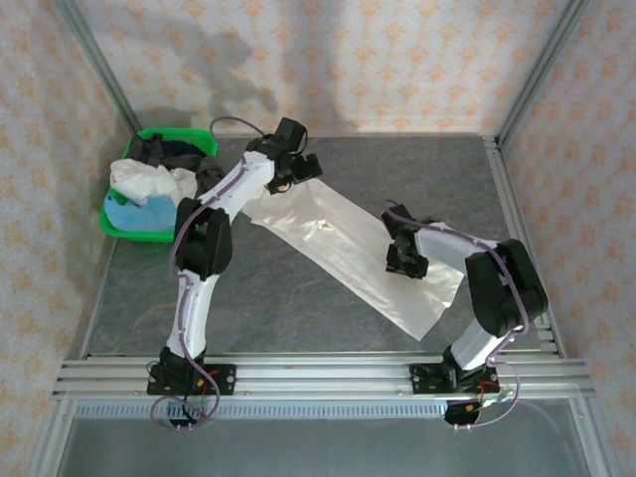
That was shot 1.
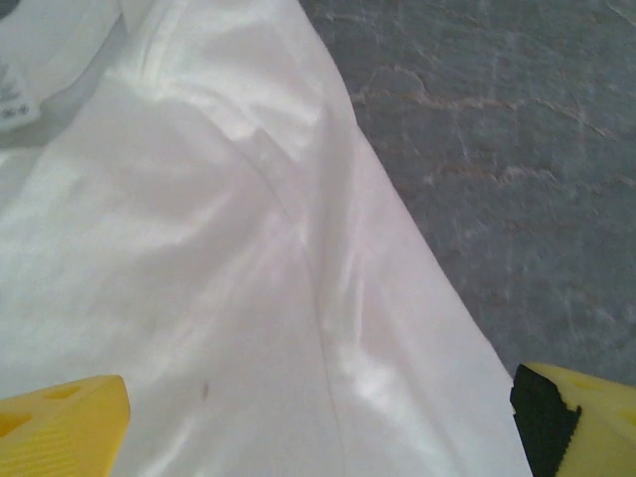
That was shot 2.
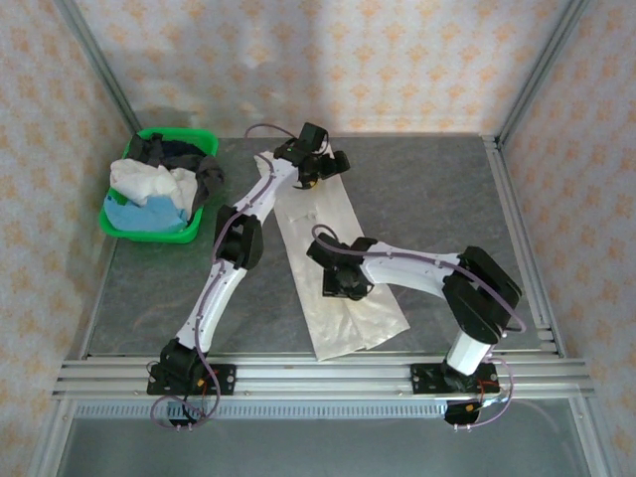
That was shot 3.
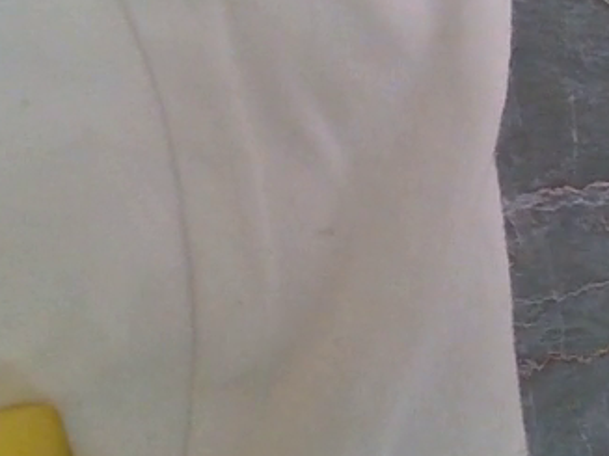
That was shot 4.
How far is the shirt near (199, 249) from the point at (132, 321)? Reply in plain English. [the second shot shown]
In the real scene, the shirt near (199, 249) and the point at (132, 321) are separated by 0.041 meters, point to point.
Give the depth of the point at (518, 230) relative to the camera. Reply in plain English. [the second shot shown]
The point at (518, 230) appears at a camera distance of 0.220 meters.
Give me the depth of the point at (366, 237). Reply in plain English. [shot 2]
Looking through the camera, the point at (366, 237) is about 0.193 meters away.
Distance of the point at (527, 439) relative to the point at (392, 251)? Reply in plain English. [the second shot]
The point at (392, 251) and the point at (527, 439) sit about 0.116 meters from each other.
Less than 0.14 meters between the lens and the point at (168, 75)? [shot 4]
Yes
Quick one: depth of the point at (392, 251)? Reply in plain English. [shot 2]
From the lens, the point at (392, 251) is about 0.197 meters away.
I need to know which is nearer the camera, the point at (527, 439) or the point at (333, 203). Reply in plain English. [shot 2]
In the comparison between the point at (527, 439) and the point at (333, 203), the closer to the camera is the point at (527, 439).
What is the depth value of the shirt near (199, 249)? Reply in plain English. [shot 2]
The photo places the shirt near (199, 249) at a depth of 0.170 meters.
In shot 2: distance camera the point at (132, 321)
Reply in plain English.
The distance between the lens and the point at (132, 321) is 0.163 meters.
